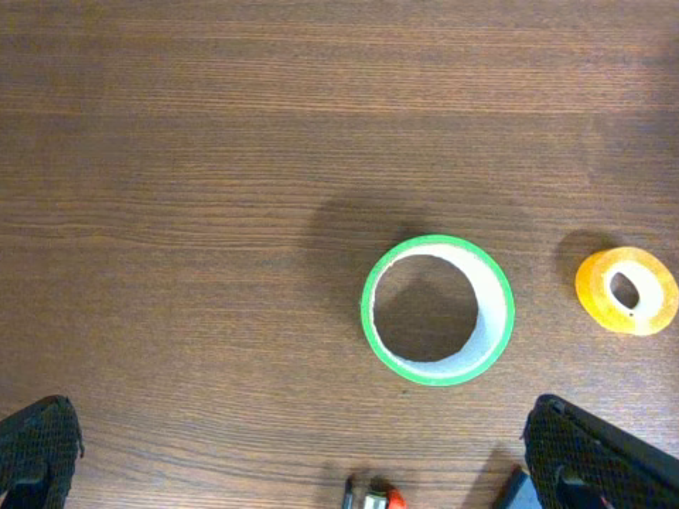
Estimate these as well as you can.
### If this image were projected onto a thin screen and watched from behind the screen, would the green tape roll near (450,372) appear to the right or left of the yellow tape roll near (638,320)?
right

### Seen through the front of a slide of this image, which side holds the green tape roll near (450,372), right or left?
right

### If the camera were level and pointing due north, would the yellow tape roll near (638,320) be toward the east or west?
east

